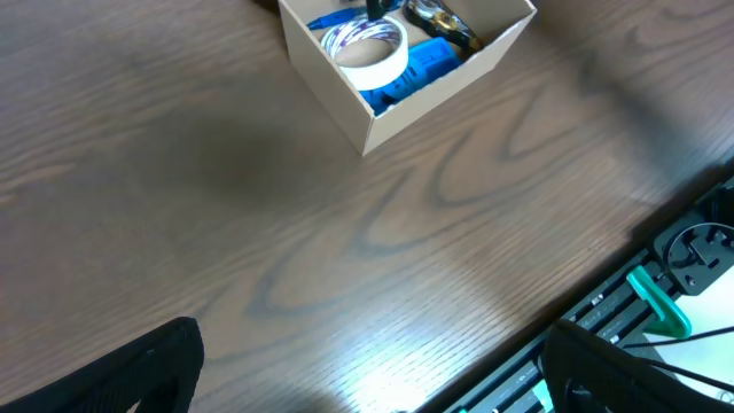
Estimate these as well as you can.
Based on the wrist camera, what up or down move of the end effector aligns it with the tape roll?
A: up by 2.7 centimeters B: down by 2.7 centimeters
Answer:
A: up by 2.7 centimeters
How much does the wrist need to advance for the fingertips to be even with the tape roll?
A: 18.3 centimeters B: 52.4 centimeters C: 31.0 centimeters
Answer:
C: 31.0 centimeters
